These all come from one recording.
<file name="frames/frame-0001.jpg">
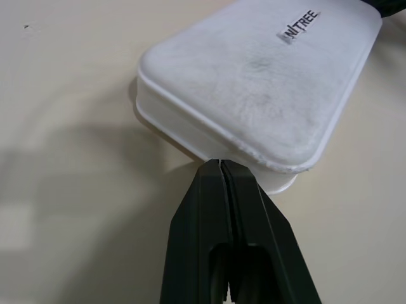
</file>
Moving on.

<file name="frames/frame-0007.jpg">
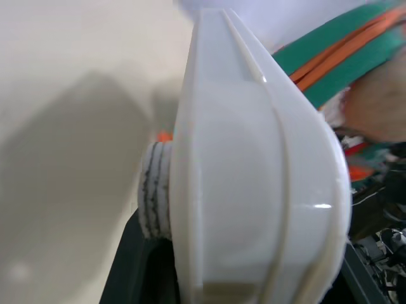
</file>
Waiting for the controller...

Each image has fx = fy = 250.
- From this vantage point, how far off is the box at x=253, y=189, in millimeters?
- 57 mm
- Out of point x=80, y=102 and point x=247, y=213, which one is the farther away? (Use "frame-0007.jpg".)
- Point x=80, y=102
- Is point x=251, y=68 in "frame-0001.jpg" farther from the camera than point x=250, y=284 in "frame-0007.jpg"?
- Yes
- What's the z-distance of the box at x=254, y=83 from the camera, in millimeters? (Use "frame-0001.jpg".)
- 105 mm
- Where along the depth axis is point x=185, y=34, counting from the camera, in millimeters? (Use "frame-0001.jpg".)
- 118 mm
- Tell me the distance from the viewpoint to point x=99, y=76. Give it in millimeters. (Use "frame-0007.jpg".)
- 250 mm
